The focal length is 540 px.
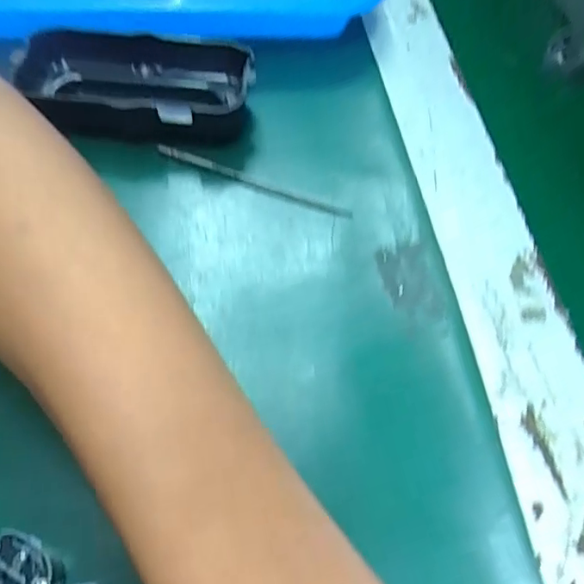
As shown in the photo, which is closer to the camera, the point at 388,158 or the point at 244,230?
the point at 244,230

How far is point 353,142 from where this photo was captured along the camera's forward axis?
269 mm

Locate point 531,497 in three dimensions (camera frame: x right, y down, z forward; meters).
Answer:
(0.083, 0.071, 0.187)

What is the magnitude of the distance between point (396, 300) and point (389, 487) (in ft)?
0.243

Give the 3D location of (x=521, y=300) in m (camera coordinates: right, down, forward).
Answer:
(0.098, 0.003, 0.230)

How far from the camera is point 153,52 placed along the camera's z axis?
10.73 inches

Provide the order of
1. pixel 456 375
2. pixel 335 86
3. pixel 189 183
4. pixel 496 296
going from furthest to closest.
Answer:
pixel 335 86 > pixel 189 183 > pixel 496 296 > pixel 456 375

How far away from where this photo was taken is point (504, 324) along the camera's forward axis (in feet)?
0.731

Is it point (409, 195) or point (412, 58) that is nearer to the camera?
point (409, 195)

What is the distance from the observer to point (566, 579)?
174 mm

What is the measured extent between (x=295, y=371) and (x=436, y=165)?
0.133 m

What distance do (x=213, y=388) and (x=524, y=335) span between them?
0.138m

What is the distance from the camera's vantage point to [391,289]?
0.224 meters

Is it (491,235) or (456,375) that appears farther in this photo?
(491,235)

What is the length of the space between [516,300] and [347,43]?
6.94 inches

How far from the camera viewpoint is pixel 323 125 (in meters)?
0.271

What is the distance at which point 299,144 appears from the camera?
261 mm

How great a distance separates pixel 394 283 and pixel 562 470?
92mm

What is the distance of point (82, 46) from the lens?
273 mm

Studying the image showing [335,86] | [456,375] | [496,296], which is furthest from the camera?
[335,86]

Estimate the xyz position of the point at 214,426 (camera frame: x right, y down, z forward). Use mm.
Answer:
(-20, 35, 141)

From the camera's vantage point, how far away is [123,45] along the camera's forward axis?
27.0cm

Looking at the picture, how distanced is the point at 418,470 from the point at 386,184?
5.17 inches
